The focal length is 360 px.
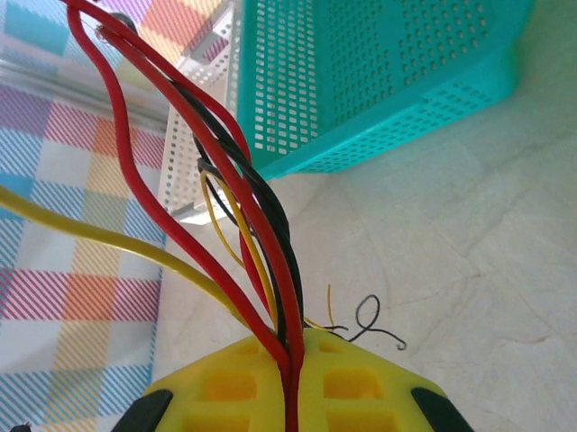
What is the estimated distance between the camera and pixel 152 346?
0.747m

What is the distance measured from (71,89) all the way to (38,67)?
65 mm

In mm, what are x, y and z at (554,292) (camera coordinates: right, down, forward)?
(171, 48, 222)

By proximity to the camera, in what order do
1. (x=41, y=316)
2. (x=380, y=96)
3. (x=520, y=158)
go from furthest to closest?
(x=41, y=316) → (x=380, y=96) → (x=520, y=158)

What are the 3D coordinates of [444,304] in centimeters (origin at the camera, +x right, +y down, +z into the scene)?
(12.4, 6.8, 27.4)

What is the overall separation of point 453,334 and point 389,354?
0.060 metres

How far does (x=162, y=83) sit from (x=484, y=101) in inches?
9.87

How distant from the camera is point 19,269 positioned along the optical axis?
2.063 feet

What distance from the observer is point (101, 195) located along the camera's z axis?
0.748m

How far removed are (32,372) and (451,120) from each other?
0.744 m

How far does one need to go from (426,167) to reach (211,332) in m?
0.396

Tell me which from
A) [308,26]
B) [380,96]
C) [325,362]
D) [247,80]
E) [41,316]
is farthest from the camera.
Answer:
[41,316]

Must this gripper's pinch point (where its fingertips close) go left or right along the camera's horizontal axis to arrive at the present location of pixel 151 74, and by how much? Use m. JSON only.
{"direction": "left", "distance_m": 0.033}

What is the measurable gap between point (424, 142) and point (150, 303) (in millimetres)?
662

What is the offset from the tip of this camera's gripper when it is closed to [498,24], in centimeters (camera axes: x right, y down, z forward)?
(10.4, -13.1, 8.1)

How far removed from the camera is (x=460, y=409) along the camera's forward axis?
0.825ft

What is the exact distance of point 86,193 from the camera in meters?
0.730

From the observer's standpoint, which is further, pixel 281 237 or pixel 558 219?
pixel 558 219

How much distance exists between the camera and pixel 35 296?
2.082 ft

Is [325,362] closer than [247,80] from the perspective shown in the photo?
Yes

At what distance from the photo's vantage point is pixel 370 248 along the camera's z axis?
33.9 cm

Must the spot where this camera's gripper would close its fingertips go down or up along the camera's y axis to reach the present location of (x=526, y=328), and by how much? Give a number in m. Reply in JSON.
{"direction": "down", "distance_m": 0.038}

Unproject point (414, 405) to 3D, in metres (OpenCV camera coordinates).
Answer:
(0.022, 0.031, 0.058)

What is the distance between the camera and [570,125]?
23.2 cm

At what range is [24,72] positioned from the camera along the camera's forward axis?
26.93 inches

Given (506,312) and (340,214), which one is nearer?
(506,312)

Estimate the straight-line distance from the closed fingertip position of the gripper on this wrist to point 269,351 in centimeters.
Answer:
1.9
